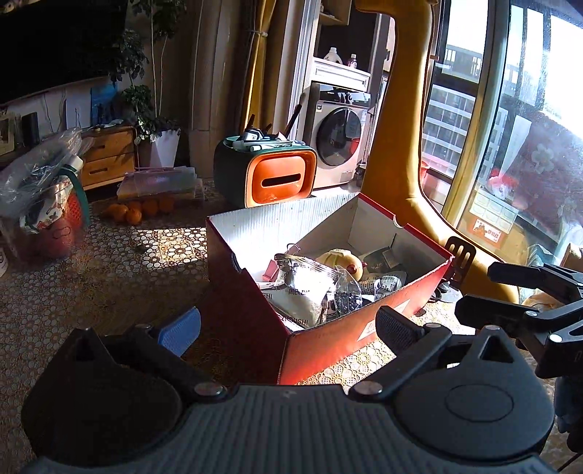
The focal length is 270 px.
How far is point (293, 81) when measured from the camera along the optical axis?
1477mm

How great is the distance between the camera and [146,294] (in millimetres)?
354

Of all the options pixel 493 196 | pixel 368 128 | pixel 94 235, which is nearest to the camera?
pixel 94 235

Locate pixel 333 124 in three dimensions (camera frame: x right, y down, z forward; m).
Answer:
(0.332, -0.872, 1.863)

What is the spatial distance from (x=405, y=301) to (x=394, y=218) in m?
0.163

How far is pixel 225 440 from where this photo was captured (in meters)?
0.043

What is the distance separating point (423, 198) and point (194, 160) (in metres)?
1.532

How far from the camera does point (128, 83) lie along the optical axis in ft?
4.349

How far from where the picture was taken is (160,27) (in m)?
1.156

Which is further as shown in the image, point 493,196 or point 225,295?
point 493,196

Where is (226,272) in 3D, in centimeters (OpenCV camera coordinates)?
(-7.2, 3.4, 31.3)

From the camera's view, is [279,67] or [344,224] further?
[279,67]

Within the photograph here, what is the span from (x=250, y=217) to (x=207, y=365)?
0.673 feet

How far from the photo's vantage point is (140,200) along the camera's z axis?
20.58 inches

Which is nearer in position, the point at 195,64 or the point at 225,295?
the point at 225,295

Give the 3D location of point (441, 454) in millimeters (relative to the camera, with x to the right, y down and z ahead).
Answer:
(30, 41, 34)

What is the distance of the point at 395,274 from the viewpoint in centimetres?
35.7

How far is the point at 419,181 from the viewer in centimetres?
73.6

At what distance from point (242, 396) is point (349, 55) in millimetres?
2454

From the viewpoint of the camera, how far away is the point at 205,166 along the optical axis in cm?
174.8

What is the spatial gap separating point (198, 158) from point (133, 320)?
162.2cm

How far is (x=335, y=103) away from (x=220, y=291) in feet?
5.975

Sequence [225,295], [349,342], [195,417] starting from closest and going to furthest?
[195,417], [349,342], [225,295]
